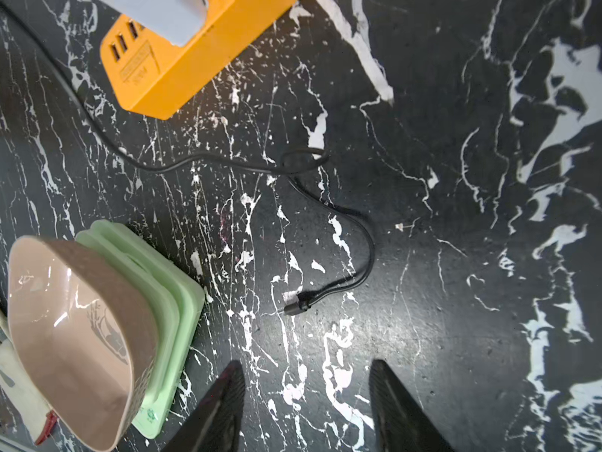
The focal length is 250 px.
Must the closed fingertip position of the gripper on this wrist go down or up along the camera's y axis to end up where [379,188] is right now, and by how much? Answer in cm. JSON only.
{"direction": "up", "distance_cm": 7.3}

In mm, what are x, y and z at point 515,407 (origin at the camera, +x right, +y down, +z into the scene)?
(124, 98, 141)

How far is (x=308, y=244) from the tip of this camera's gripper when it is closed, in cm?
9.1

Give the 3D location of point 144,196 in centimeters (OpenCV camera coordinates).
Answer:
(-14.0, -2.4, 23.1)

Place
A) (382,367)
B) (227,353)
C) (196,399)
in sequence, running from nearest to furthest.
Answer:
(382,367) → (227,353) → (196,399)

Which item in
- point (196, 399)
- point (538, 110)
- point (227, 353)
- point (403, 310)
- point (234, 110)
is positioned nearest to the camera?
point (538, 110)

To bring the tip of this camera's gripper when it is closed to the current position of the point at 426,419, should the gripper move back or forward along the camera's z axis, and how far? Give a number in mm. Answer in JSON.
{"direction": "back", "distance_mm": 30}

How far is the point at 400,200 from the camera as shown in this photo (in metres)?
0.148

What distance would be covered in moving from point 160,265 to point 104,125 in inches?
5.31

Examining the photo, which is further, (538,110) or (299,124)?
(299,124)

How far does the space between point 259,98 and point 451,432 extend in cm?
24.0

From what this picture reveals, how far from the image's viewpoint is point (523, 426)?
0.461 ft

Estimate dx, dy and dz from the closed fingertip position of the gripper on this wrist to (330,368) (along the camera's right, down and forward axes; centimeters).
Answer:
(1.8, 4.6, 9.0)

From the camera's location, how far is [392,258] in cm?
15.5

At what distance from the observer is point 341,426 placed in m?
0.189

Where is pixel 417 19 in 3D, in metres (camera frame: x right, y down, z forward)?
(0.061, -0.100, 0.131)

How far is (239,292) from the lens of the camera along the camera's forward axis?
20.7 centimetres

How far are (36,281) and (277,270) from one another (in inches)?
7.82

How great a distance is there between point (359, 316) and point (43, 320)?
0.272 m

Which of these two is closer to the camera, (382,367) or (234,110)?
(382,367)

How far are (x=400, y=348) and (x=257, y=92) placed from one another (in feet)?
0.607

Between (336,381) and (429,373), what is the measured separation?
0.065 metres

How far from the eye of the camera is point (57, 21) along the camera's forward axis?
23.8 centimetres

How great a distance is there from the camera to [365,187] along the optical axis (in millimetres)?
155

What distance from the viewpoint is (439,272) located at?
0.478 ft

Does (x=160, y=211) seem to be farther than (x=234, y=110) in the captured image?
Yes

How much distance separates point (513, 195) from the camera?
0.126 m
